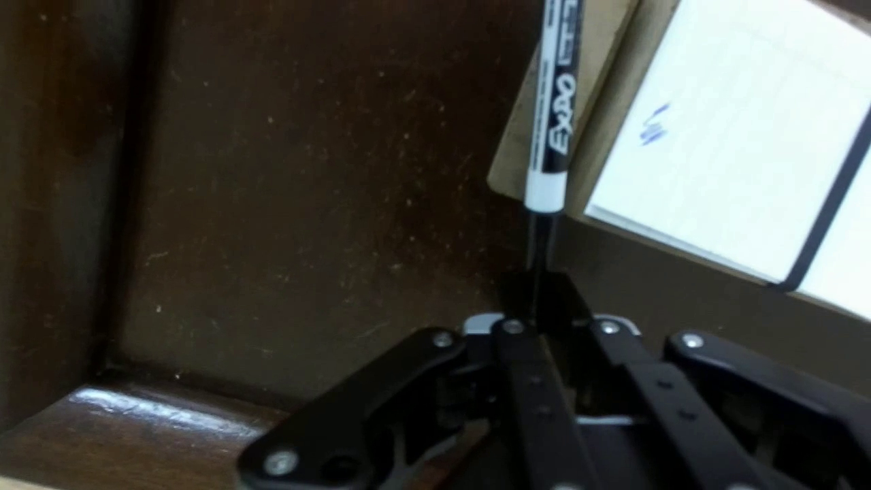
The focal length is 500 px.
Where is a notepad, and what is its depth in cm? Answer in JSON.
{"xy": [735, 137], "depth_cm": 14.6}
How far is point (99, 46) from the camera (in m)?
0.144
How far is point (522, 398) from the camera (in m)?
0.092
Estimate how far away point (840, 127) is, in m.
0.146
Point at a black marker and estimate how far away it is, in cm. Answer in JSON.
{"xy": [555, 116], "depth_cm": 13.3}
